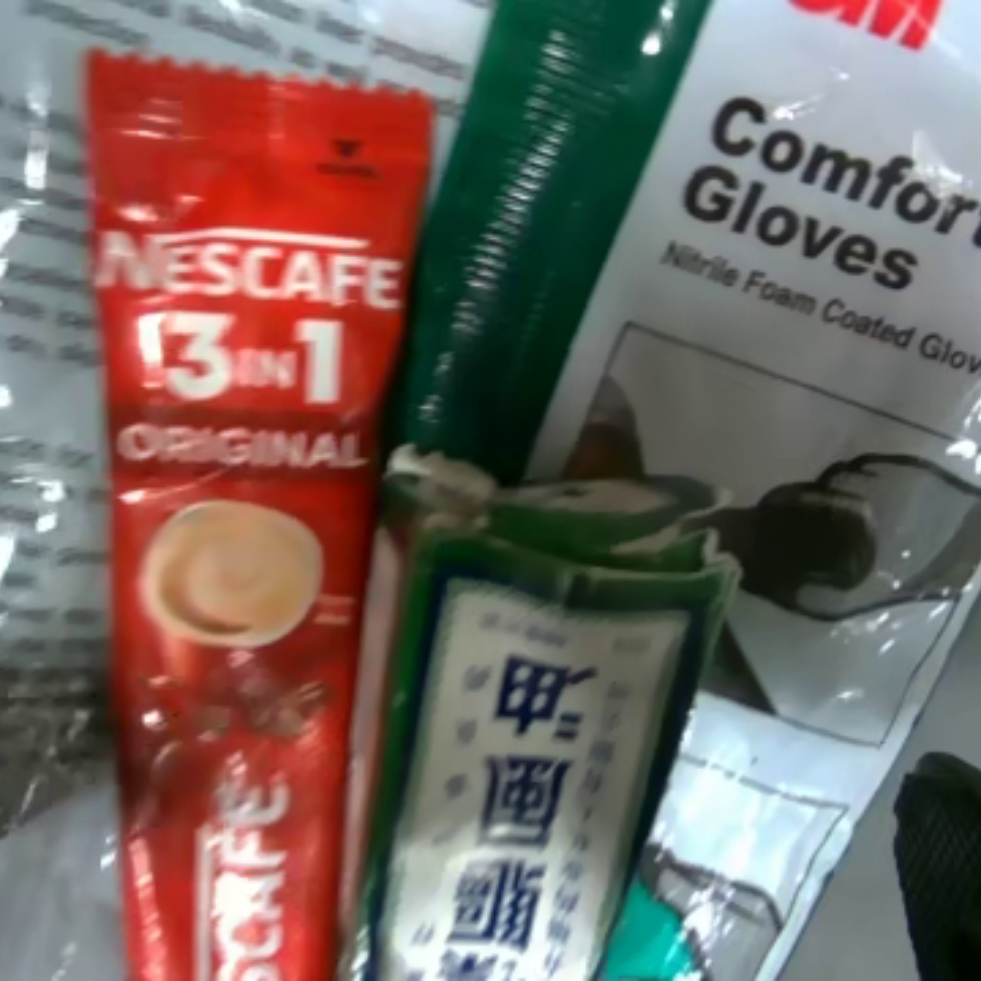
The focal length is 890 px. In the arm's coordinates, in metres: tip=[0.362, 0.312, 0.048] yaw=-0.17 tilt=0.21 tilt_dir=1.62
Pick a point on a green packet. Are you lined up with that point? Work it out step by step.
Green packet: pixel (568, 581)
Going straight down, the gripper lands at: (436, 805)
Gap right in the image ~ 0.012 m
Gap up in the image ~ 0.029 m
Image right, in the arm's axes = (cos(yaw), sin(yaw)) = (cos(-0.17), sin(-0.17)) = (0.986, -0.169)
Image up, in the arm's axes = (-sin(yaw), cos(yaw)) = (0.169, 0.986)
Move = gap right * image right + gap up * image up = 0.012 * (0.986, -0.169) + 0.029 * (0.169, 0.986) = (0.017, 0.027) m
Goal = tip + move = (0.362, 0.312) + (0.017, 0.027) = (0.379, 0.339) m
Distance to move = sqrt(0.017**2 + 0.027**2) = 0.032 m
Lined up (within 0.02 m)? 0.032 >= 0.02, so no
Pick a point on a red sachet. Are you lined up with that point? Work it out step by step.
Red sachet: pixel (260, 173)
Going straight down, the gripper lands at: (436, 805)
Gap right in the image ~ -0.018 m
Gap up in the image ~ 0.065 m
Image right, in the arm's axes = (cos(yaw), sin(yaw)) = (cos(-0.17), sin(-0.17)) = (0.986, -0.169)
Image up, in the arm's axes = (-sin(yaw), cos(yaw)) = (0.169, 0.986)
Move = gap right * image right + gap up * image up = -0.018 * (0.986, -0.169) + 0.065 * (0.169, 0.986) = (-0.007, 0.067) m
Goal = tip + move = (0.362, 0.312) + (-0.007, 0.067) = (0.355, 0.379) m
Distance to move = sqrt((-0.007)**2 + 0.067**2) = 0.067 m
Lined up (within 0.02 m)? 0.067 >= 0.02, so no
